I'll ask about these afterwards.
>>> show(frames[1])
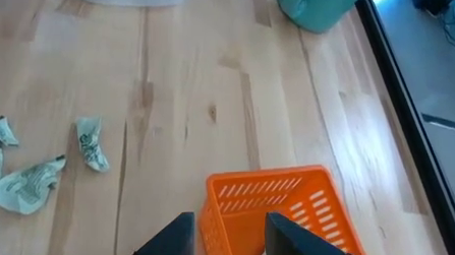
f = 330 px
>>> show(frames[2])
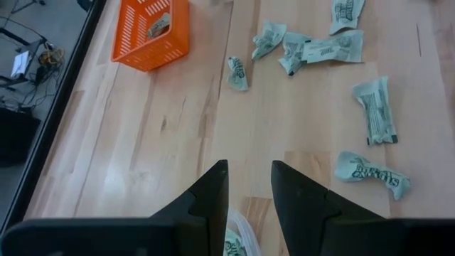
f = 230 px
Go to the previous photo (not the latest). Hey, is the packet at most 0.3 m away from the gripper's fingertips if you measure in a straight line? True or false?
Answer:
true
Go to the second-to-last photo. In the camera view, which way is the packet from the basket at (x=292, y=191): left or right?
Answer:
left
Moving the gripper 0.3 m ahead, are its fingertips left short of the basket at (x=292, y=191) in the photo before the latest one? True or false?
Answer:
false
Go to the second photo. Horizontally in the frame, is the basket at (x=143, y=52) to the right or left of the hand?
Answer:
left
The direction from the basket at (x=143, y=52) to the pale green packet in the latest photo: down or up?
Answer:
down
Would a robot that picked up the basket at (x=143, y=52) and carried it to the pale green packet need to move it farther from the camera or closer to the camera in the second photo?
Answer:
closer
